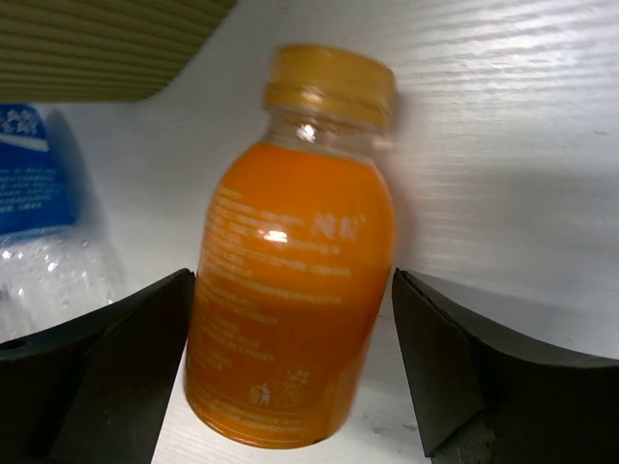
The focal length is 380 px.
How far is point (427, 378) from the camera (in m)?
0.110
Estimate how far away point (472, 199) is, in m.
0.132
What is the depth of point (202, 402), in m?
0.118
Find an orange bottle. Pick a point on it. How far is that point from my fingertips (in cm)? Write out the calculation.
Where the fingertips would meet: pixel (293, 280), depth ≈ 14.9 cm
Orange bottle: pixel (295, 266), depth ≈ 10.2 cm
Forward = object depth − fingertip depth = 10.2 − 14.9 = -4.7 cm
Right of the fingertips ≈ 0.2 cm
Down from the fingertips ≈ -0.9 cm
Straight-line distance = √(forward² + right² + down²) = √((-4.7)² + 0.2² + (-0.9)²) = 4.8 cm
